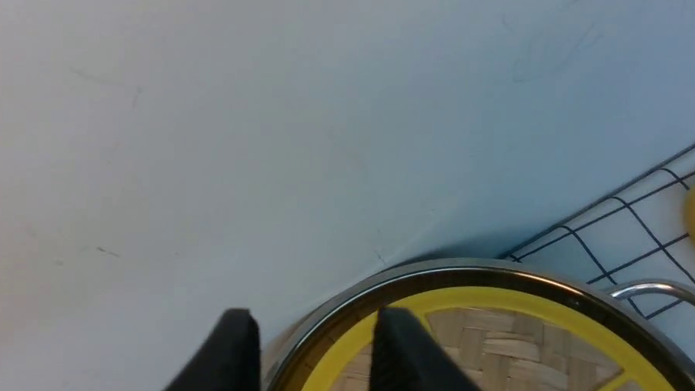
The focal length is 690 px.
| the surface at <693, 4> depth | 15.2 inches |
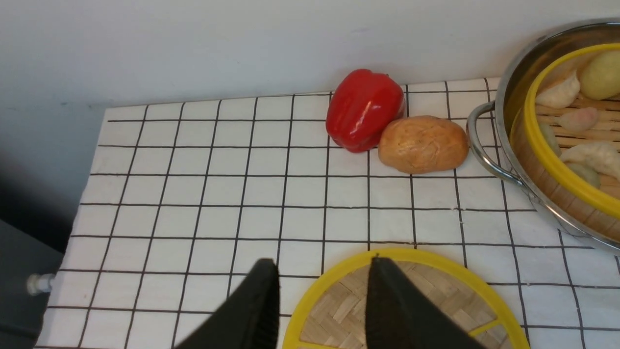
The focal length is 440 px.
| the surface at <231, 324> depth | 3.2 inches |
